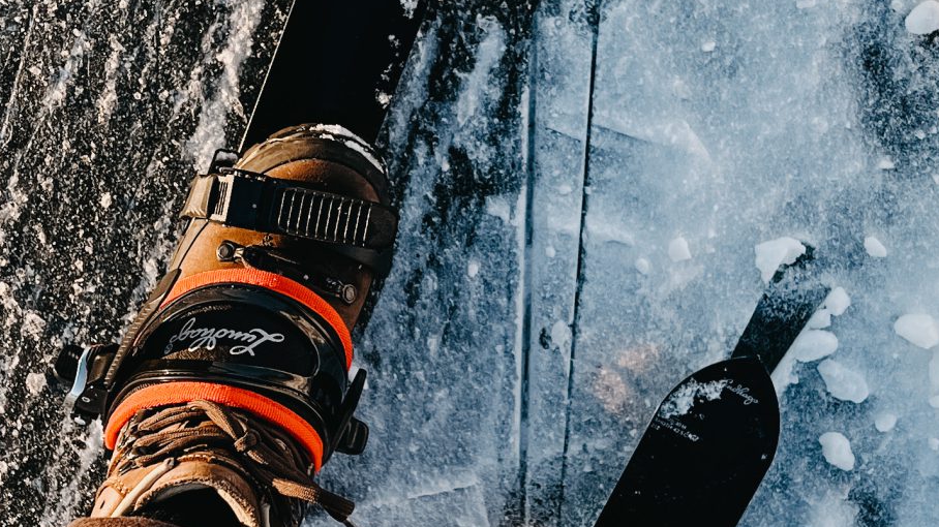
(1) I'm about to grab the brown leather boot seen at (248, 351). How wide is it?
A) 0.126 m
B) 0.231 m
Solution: A
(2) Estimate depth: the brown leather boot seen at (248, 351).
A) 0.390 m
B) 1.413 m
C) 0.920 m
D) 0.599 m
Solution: C
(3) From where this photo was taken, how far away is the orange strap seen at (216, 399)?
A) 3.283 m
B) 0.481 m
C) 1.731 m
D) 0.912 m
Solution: D
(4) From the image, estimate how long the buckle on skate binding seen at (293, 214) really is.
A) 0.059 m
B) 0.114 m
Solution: B
